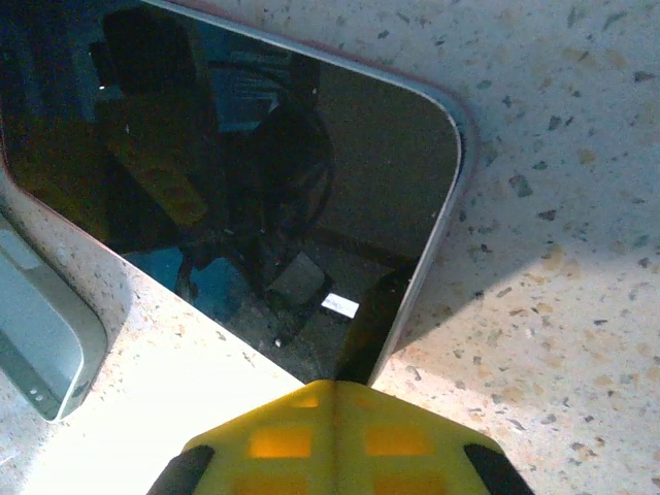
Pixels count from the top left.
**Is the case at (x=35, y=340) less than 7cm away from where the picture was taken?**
nope

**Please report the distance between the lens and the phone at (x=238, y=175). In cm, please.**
10.2cm

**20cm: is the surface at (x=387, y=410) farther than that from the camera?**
nope

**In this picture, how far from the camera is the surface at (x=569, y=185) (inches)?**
3.0in

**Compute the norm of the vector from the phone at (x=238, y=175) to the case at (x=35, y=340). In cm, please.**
15.5cm

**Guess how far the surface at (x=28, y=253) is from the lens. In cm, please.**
16.1cm

